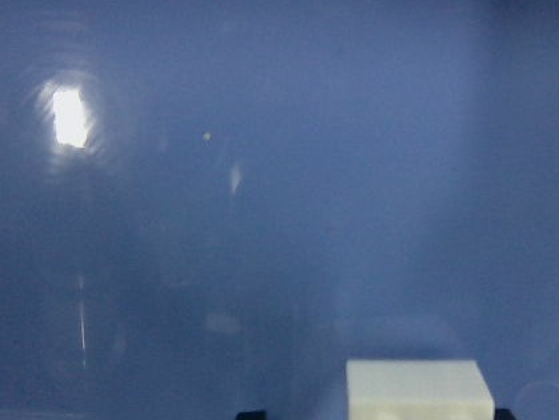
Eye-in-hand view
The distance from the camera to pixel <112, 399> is 16 centimeters.
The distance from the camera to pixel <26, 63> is 14 centimeters.
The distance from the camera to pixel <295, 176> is 14 centimeters.
